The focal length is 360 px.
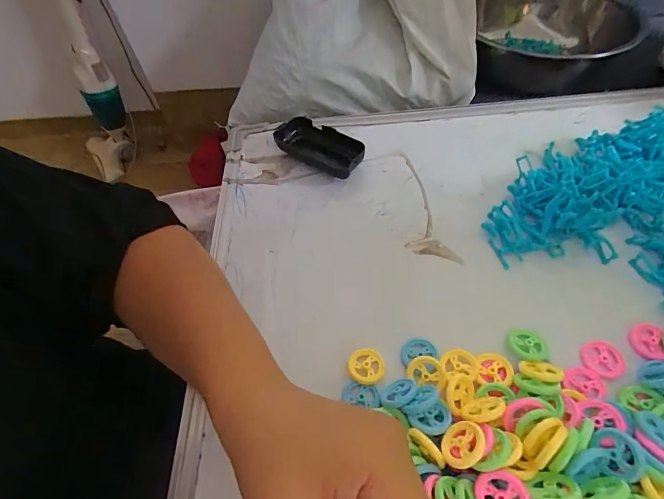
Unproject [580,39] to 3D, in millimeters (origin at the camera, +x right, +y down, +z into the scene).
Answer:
(568, -480, 829)

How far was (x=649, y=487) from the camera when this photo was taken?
8.48 inches

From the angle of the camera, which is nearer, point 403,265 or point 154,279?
point 154,279

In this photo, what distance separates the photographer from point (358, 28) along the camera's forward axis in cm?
69.8

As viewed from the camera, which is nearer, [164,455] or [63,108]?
[164,455]

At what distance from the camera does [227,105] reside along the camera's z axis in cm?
98.9

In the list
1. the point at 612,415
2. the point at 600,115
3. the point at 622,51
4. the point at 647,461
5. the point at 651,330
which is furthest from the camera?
the point at 622,51

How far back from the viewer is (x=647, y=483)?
0.216 m

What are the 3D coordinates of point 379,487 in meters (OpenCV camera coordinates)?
(0.020, 0.099, 0.150)

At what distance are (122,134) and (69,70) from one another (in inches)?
9.84

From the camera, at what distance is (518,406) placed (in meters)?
0.243

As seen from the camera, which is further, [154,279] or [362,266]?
[362,266]

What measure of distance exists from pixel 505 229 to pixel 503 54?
1.905 ft

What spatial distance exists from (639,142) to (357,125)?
1.006ft

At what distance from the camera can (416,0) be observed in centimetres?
63.0

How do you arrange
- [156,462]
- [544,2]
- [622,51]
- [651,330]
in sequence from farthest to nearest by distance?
[544,2]
[622,51]
[156,462]
[651,330]

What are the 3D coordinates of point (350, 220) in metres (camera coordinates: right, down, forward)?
(0.020, -0.031, 0.388)

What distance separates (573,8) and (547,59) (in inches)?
10.33

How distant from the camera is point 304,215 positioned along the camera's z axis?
0.399 metres

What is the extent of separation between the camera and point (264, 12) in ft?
2.155

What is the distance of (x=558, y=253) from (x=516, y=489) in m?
0.219

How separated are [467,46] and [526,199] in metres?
0.419

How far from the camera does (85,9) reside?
974 millimetres
